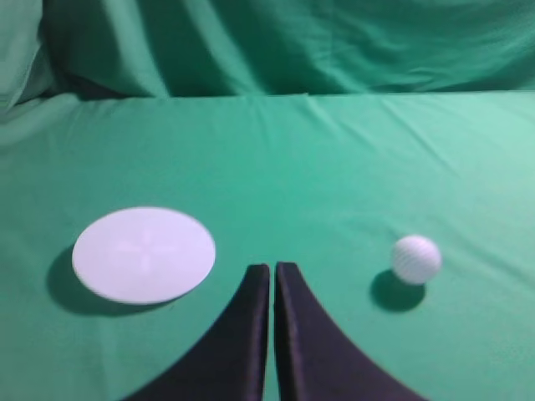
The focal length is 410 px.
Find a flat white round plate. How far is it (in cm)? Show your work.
Position in the image: (145, 254)
Edges: (72, 256), (215, 256)
Apparent size = 215 - 72 = 143 px
Real size ≈ 11.8 cm
Distance = focal length × real size / apparent size = 410 × 11.8 / 143 = 33.8 cm
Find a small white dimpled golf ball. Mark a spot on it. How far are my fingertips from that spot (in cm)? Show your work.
Where the fingertips would meet: at (275, 294), depth ≈ 12.0 cm
Small white dimpled golf ball: at (416, 260), depth ≈ 33.0 cm
Ahead = object depth - fingertip depth = 33.0 - 12.0 = 21.0 cm
Right of the fingertips ≈ 11.7 cm
Down from the fingertips ≈ 2.7 cm
Total distance = √(ahead² + right² + down²) = √(21.0² + 11.7² + 2.7²) = 24.2 cm
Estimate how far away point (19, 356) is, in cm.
27.8
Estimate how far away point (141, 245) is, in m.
0.37
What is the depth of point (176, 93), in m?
0.74
